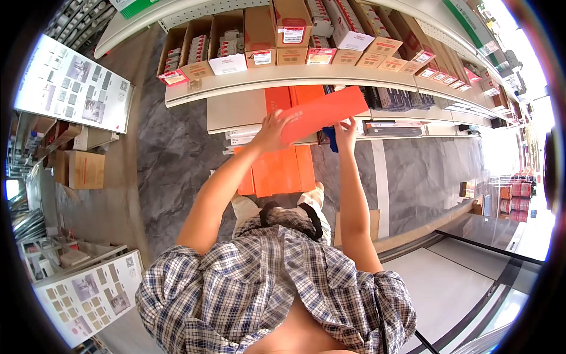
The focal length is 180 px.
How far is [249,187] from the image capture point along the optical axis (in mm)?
1172

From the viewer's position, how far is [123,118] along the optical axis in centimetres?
133.9

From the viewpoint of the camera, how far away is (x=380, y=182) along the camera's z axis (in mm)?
1482

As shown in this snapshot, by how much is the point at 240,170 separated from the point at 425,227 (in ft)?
6.709

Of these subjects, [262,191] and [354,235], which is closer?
[354,235]

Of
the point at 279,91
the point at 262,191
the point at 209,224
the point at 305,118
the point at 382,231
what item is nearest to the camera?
the point at 209,224

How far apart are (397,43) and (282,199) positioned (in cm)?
130.8

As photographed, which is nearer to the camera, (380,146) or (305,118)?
(305,118)

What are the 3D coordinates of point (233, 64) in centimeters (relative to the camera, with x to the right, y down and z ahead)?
(-13.6, -29.4, 42.9)

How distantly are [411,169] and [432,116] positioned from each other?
59.8 centimetres

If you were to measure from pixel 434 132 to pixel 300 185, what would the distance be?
1589 millimetres

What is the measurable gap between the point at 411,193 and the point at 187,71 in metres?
2.016

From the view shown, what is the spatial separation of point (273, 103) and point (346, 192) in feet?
1.528

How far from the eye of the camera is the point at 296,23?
12.26 inches

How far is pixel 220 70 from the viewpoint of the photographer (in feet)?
1.447

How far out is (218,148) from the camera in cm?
141.2

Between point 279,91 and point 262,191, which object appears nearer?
point 279,91

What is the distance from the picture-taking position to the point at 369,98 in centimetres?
85.6

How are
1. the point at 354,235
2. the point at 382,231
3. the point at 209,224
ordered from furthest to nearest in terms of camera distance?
the point at 382,231 → the point at 354,235 → the point at 209,224

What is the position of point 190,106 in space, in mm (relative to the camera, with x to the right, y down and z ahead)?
(-845, -583, 1430)

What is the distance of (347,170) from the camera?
1.519 ft

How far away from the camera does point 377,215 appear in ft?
4.888

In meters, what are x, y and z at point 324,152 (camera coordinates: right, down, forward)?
(0.334, -0.148, 1.420)
